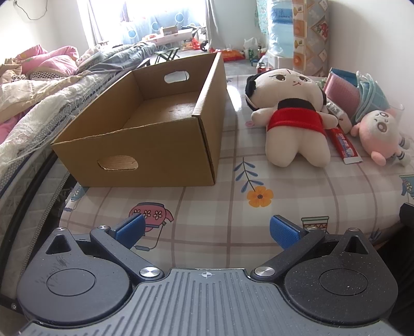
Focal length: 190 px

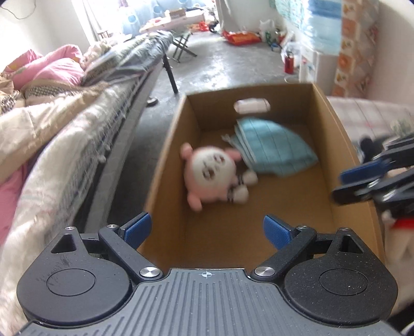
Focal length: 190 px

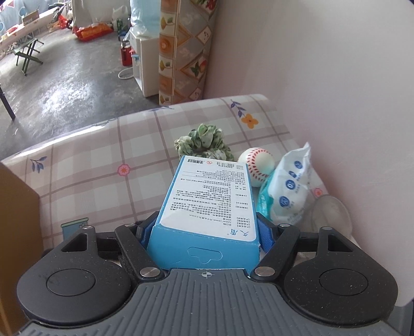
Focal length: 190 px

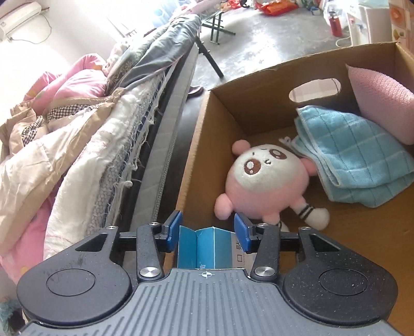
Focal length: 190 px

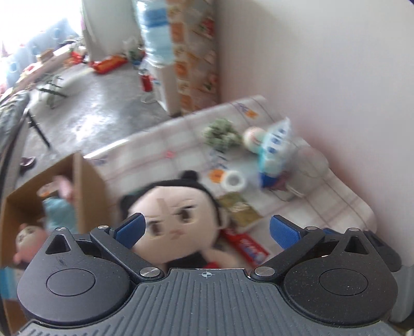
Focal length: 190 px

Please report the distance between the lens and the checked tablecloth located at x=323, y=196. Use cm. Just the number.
34.2
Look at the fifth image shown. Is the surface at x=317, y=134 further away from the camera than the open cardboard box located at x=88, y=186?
Yep
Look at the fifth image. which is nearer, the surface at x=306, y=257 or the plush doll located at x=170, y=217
surface at x=306, y=257
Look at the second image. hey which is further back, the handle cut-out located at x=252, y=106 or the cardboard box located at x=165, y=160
handle cut-out
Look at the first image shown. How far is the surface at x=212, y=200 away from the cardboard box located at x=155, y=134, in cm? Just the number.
11.3
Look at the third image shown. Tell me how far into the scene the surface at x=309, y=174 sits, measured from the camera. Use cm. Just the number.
22.9
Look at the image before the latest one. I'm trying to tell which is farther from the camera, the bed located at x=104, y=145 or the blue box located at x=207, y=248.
bed
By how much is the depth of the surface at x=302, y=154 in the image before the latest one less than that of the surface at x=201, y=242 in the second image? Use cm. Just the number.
7.9
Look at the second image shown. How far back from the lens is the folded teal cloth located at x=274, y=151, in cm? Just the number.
34.9
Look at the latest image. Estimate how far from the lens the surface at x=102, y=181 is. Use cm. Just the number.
39.2
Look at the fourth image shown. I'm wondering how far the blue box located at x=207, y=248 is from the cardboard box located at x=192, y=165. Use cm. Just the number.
8.3
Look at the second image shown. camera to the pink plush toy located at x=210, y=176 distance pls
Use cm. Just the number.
30.7
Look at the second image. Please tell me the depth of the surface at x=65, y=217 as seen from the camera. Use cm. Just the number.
30.3
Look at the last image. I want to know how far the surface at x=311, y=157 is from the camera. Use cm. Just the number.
31.7
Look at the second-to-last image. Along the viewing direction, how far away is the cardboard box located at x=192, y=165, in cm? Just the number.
18.6
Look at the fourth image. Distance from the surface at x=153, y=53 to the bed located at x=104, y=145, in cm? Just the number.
40.2
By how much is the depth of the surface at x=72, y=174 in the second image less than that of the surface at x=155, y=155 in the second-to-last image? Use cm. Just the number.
24.2
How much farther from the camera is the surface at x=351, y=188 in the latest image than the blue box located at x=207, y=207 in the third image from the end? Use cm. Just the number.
34.6
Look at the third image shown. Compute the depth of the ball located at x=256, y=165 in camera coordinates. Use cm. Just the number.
25.2
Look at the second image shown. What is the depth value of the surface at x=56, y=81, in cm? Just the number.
49.3
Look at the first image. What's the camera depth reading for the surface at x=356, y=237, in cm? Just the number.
7.2
